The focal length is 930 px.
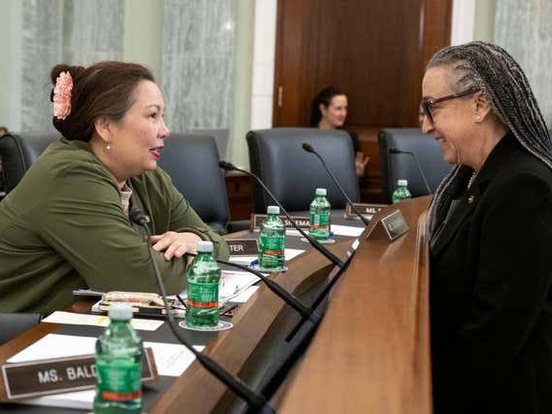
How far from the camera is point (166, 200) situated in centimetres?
281

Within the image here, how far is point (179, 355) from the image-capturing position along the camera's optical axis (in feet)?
5.40

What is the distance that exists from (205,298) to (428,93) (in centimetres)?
69

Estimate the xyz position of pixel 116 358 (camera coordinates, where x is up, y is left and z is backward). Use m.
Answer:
(-0.20, 0.21, -1.24)

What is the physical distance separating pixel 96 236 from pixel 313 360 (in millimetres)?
1205

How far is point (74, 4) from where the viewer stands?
6036 millimetres

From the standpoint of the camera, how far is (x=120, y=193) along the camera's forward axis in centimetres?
256

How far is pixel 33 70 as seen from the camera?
5.60 meters

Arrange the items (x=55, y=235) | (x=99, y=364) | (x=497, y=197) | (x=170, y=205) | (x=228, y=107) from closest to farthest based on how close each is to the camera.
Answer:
(x=99, y=364), (x=497, y=197), (x=55, y=235), (x=170, y=205), (x=228, y=107)

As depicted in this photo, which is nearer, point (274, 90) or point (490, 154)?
point (490, 154)

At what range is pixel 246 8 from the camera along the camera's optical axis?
6576 millimetres

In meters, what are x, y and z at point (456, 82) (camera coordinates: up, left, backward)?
(0.27, -0.39, -2.02)

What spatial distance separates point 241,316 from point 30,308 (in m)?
0.67

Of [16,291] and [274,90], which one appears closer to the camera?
[16,291]

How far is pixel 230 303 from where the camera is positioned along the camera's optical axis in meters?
2.07

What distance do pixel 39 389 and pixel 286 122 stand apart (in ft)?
17.9

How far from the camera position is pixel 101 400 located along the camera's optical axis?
123cm

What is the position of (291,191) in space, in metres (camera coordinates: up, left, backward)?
(0.07, -0.07, -4.30)

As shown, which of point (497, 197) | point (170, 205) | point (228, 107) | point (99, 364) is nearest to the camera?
point (99, 364)

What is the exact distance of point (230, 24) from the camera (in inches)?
250

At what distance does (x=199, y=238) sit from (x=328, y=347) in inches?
55.1

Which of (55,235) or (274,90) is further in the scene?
(274,90)

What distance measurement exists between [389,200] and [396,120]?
2.25 meters
